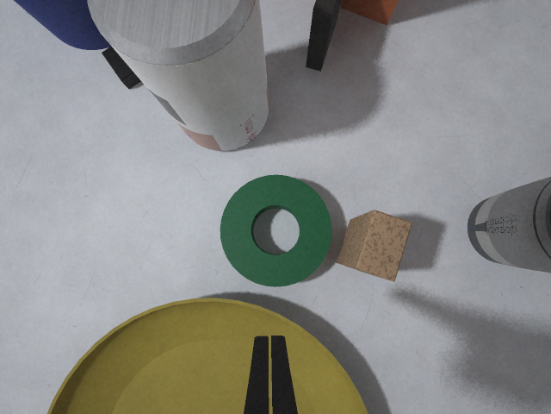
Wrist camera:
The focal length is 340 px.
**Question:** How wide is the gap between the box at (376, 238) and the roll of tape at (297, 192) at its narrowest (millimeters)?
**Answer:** 10 mm

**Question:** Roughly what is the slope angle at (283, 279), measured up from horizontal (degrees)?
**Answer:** 0°

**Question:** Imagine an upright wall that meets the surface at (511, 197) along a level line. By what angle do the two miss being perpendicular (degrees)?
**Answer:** 87°

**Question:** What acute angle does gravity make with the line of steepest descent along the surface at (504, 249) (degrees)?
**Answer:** 3°

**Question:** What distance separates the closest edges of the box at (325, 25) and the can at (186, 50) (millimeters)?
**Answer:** 34 mm

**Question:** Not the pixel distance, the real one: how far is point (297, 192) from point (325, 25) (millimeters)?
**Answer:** 100 mm

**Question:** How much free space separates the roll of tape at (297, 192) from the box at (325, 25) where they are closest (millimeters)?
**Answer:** 85 mm

